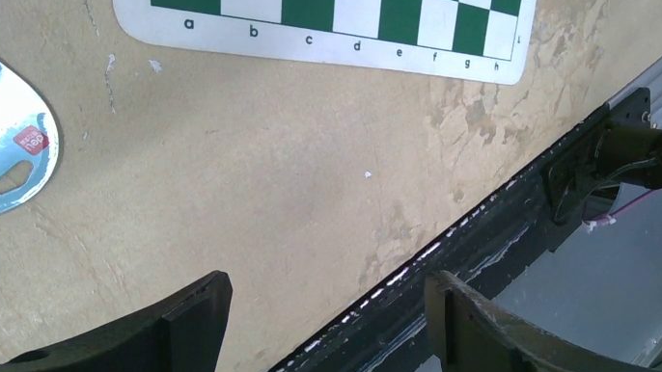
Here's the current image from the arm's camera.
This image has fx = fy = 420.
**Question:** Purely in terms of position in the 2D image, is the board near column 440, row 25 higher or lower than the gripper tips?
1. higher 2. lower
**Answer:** 1

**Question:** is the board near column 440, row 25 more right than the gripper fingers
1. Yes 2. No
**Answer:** 1

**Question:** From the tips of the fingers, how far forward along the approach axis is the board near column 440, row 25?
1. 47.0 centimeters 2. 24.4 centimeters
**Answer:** 2

